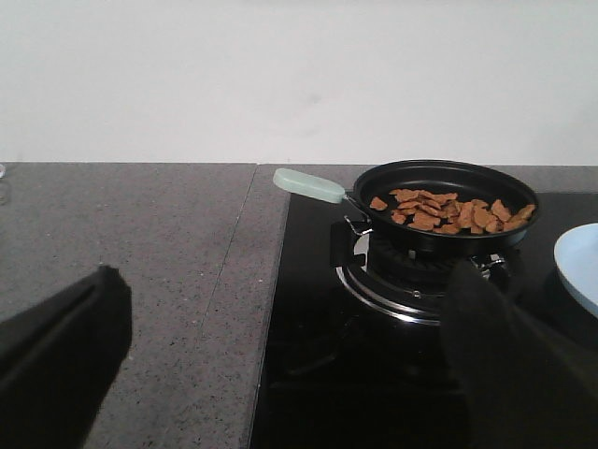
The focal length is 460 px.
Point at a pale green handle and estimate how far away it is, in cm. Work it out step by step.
Position in the image: (293, 181)
Opposite edges: (273, 176), (344, 195)
Size in the image = √((344 - 273)² + (195 - 176)²) = 73 px
Actual size ≈ 6.4 cm
Depth = focal length · actual size / size in the image = 460 · 6.4 / 73 = 40.3 cm
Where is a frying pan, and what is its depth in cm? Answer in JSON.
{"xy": [472, 181], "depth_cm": 48.3}
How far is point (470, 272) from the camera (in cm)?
9.9
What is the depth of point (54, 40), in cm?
64.3
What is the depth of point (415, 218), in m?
0.42
